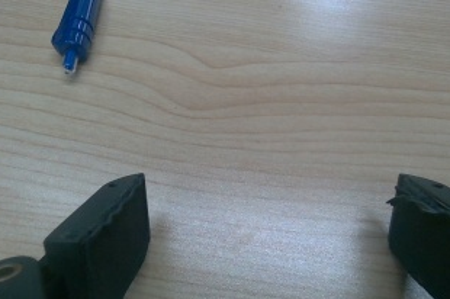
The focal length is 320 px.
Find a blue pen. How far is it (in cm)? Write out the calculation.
Pixel: (71, 38)
Opposite edges: (57, 30), (92, 39)
Apparent size = √((92 - 57)² + (39 - 30)²) = 36 px
Actual size ≈ 1.5 cm
Distance from the camera = focal length × actual size / apparent size = 320 × 1.5 / 36 = 13.3 cm
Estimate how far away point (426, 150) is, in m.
0.119
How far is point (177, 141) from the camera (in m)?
0.121
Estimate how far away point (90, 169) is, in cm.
11.5
